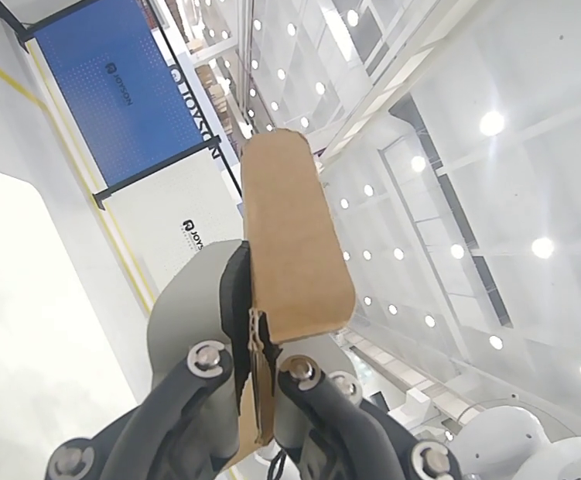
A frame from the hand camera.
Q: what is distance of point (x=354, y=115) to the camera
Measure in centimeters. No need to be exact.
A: 557 cm
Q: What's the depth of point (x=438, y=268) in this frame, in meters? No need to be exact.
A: 6.30 m
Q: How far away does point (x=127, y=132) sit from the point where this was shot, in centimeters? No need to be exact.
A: 306 cm
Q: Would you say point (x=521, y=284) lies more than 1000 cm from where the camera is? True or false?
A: false
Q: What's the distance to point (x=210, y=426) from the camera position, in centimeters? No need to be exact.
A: 8 cm
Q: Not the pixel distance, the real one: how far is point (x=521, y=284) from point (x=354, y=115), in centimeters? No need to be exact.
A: 323 cm
